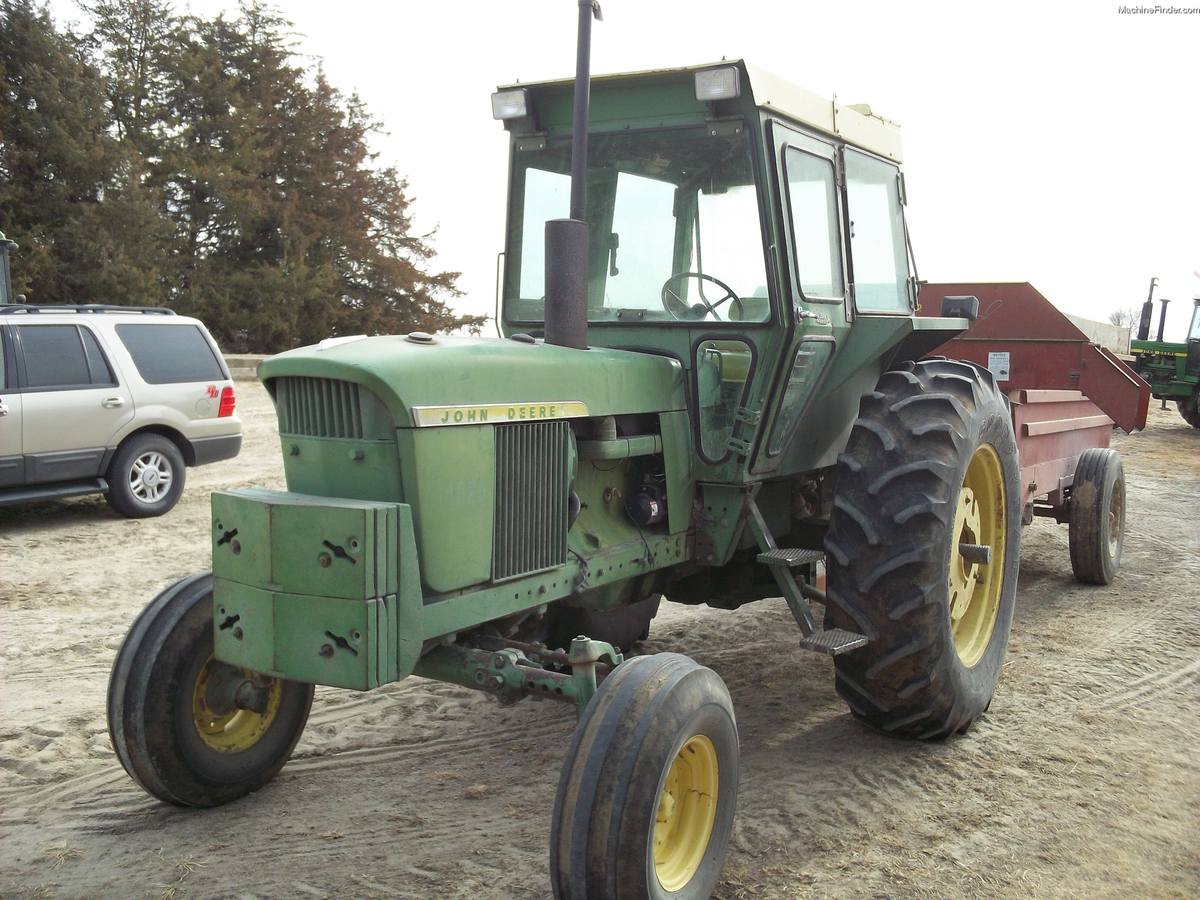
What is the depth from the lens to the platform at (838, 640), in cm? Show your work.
Edges: (800, 645), (868, 637)
Real size across the line of sight: about 26.7 cm
Apparent size = sqrt((868 - 800)^2 + (645 - 637)^2) = 68 px
Focal length: about 1320 px
Depth = focal length * real size / apparent size = 1320 * 26.7 / 68 = 518.3 cm
